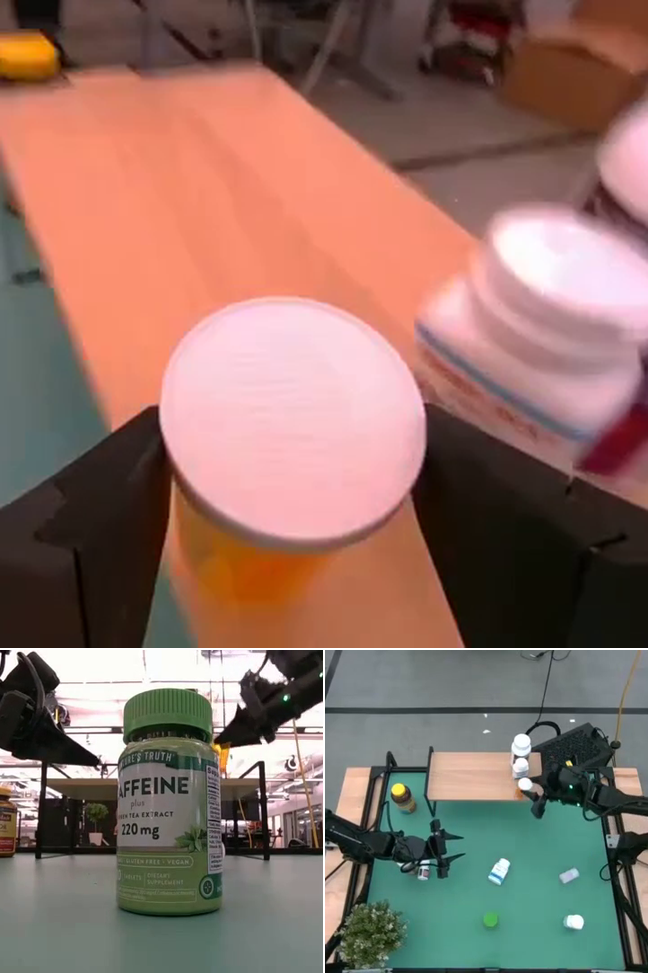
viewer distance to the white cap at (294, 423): 9.2 cm
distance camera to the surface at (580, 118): 299.4 cm
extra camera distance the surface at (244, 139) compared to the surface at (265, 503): 24.2 cm
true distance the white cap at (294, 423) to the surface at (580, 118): 329.9 cm
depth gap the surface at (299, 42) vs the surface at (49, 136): 278.4 cm
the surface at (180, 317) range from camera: 21.6 cm
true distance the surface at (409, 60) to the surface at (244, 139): 335.9 cm
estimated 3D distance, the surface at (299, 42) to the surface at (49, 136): 311.0 cm
